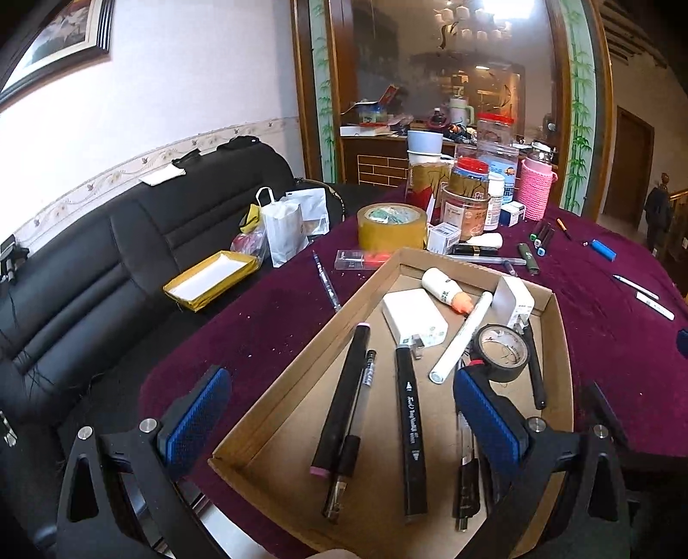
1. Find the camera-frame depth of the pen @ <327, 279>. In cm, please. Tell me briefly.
Close to 32.9cm.
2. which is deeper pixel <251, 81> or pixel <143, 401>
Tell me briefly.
Pixel <251, 81> is deeper.
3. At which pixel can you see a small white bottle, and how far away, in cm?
<443, 292>, 27.5cm
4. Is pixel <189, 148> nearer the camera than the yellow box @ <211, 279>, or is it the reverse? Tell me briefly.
It looks like the yellow box @ <211, 279> is nearer.
